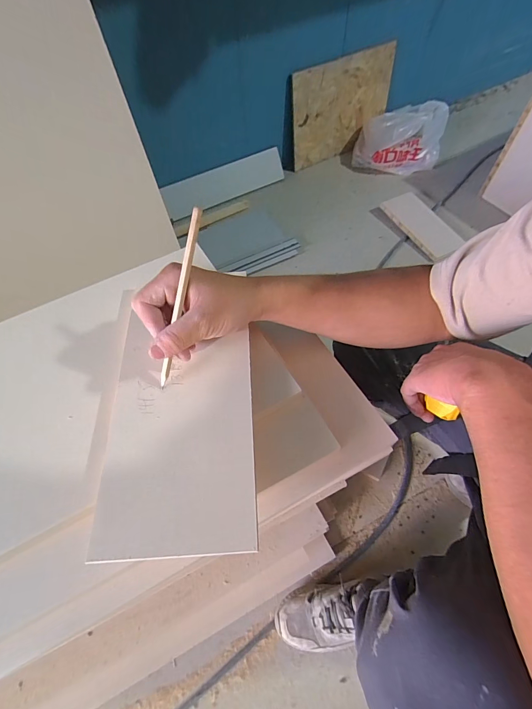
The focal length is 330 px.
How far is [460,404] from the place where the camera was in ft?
0.91

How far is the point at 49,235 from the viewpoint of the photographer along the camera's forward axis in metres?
0.93

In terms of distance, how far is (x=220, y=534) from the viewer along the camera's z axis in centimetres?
24.7

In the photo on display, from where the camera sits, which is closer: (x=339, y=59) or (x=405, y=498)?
(x=405, y=498)

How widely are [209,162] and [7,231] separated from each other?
2.620ft

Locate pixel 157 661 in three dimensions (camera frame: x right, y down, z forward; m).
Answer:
(-0.195, 0.555, 0.540)

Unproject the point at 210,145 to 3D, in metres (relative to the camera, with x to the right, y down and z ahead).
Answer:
(-0.211, -0.779, 1.318)

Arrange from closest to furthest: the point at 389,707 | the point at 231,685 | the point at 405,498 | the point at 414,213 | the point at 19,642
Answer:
the point at 389,707 → the point at 19,642 → the point at 231,685 → the point at 405,498 → the point at 414,213

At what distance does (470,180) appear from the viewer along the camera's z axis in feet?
4.28

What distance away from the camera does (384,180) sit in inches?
53.89

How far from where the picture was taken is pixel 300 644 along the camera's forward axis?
21.74 inches

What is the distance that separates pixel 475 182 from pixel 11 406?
157.8cm

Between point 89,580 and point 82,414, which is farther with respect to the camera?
point 82,414

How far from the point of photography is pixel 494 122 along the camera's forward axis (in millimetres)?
1555

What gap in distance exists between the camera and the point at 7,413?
329mm

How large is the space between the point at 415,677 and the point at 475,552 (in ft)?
0.47

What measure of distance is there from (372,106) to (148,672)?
1922 mm

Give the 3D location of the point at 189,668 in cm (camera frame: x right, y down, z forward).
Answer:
(-14.6, 60.0, 57.0)

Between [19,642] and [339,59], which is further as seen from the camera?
[339,59]

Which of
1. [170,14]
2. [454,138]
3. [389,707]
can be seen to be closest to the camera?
[389,707]

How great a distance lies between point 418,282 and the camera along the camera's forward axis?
1.179 feet

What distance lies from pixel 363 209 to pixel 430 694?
134.3 centimetres

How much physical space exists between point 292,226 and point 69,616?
1.20m
